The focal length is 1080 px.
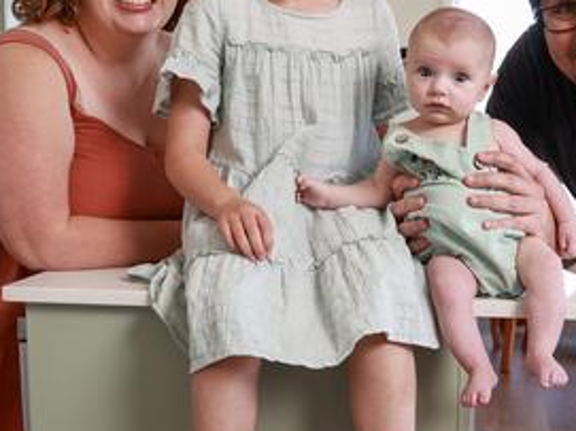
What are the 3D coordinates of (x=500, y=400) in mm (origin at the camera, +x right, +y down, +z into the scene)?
(803, 698, 4043)

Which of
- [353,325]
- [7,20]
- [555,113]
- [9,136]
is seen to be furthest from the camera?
[7,20]

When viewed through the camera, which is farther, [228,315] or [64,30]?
[64,30]

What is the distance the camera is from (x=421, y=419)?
4.52 ft

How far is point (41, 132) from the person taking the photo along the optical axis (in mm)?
1523

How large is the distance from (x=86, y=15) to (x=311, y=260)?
578 mm

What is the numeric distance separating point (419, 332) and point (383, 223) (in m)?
0.16

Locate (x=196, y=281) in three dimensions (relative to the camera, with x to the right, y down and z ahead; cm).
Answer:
(-11, 8, 133)

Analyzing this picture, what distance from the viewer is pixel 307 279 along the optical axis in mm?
1347

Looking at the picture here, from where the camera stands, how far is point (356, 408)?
132 cm

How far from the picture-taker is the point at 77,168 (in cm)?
161

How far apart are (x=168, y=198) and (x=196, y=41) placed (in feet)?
1.00

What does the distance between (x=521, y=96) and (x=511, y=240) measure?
64cm

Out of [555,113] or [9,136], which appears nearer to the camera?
[9,136]

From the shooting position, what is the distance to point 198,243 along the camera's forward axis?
1382mm

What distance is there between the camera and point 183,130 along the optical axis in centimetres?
147

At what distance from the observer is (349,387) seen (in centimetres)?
135

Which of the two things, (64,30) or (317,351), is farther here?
(64,30)

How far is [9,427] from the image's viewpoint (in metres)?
1.69

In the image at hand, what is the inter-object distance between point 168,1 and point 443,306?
2.28 feet

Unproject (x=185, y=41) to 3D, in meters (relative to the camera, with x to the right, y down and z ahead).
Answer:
(-0.14, -0.23, 1.47)

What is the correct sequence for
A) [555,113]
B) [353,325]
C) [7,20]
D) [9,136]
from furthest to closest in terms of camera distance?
[7,20] → [555,113] → [9,136] → [353,325]

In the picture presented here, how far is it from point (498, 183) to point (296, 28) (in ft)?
1.13
